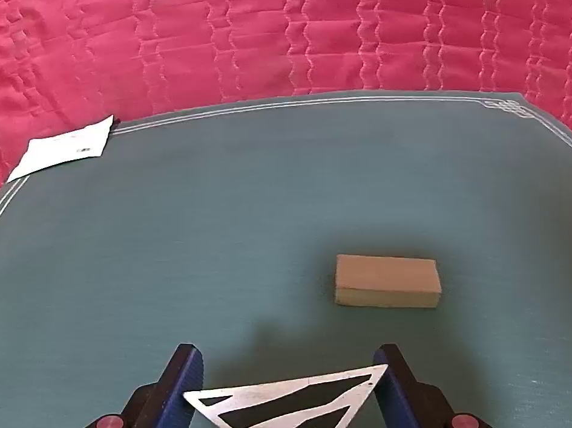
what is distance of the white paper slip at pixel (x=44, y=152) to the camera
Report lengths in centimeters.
Roughly 41.9 cm
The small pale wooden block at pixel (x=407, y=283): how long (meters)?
Roughly 0.060 m
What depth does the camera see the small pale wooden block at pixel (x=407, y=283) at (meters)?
Roughly 0.200 m
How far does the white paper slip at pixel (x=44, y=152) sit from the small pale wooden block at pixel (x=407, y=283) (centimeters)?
Roughly 48.5 cm
